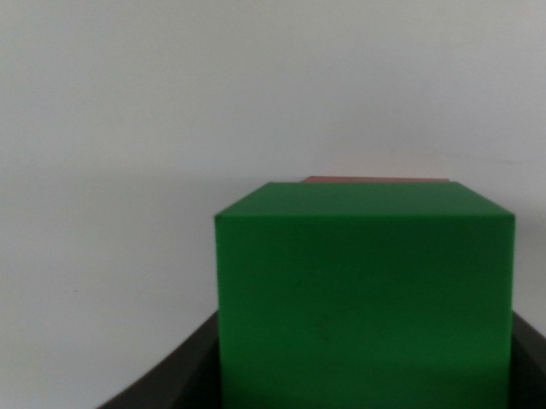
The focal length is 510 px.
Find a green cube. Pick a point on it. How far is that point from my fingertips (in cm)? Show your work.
Where the fingertips would meet: at (374, 340), depth ≈ 11.9 cm
Green cube: at (364, 295), depth ≈ 9.1 cm
Ahead = object depth - fingertip depth = 9.1 - 11.9 = -2.8 cm
Right of the fingertips ≈ -0.3 cm
Down from the fingertips ≈ -1.5 cm
Total distance = √(ahead² + right² + down²) = √((-2.8)² + (-0.3)² + (-1.5)²) = 3.2 cm
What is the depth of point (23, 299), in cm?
20.7
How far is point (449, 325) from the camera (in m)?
0.092
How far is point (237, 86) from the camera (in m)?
0.184
